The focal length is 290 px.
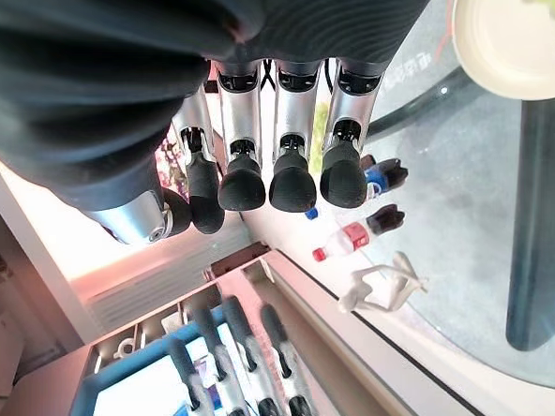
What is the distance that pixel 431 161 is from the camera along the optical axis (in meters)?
0.572

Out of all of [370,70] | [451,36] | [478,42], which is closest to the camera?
[370,70]

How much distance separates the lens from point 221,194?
13.6 centimetres

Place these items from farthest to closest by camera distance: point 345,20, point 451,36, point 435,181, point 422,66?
point 435,181 > point 422,66 > point 451,36 > point 345,20

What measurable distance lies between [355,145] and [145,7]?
0.107 m

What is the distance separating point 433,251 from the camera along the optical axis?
2.197 feet

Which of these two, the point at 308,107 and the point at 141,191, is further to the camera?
the point at 308,107

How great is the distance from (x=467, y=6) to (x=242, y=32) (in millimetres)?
461

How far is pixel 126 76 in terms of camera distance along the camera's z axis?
4.9 centimetres

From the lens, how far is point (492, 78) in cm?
38.3

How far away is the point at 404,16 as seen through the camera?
73 mm

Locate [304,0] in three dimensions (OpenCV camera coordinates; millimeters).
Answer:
(6, -45, 66)

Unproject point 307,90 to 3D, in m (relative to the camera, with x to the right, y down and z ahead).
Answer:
(0.012, -0.049, 0.128)

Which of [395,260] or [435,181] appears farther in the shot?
[395,260]

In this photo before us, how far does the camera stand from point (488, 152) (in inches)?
18.40

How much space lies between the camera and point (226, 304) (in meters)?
0.215

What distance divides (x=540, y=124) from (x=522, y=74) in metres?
0.075

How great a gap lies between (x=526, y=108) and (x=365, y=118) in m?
0.395

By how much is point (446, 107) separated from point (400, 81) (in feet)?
0.343

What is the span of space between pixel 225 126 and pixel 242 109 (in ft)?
0.037

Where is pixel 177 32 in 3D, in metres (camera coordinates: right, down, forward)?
(-0.017, -0.029, 0.051)

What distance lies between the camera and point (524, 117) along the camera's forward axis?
1.321 feet

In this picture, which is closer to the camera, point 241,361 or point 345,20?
point 345,20
